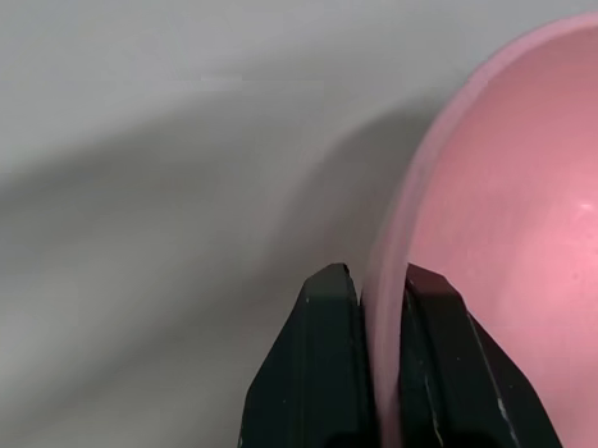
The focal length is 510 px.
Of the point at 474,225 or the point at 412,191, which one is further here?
the point at 474,225

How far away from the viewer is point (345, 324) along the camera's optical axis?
68mm

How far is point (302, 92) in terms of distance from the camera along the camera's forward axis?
0.154 meters

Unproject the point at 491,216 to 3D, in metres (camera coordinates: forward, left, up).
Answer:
(0.119, -0.046, 0.002)

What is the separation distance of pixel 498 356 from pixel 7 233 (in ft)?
0.318

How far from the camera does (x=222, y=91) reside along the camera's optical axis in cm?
14.2

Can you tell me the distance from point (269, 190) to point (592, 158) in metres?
0.084

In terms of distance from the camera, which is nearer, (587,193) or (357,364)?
(357,364)

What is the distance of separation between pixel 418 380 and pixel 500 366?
0.036 ft

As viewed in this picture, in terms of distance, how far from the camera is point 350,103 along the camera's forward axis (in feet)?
0.526

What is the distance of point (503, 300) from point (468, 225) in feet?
0.075

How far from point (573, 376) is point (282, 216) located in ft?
0.282

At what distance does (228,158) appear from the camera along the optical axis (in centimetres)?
13.5

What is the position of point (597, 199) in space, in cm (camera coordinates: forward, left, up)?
(13.2, -8.0, 0.7)

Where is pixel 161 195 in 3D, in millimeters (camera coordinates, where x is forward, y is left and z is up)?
(123, 33, 7)

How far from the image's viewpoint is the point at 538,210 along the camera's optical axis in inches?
4.99

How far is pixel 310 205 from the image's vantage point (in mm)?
140

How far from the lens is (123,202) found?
0.389 ft

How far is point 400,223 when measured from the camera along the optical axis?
73mm

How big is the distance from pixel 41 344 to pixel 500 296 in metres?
0.103

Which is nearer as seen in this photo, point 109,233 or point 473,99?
point 473,99
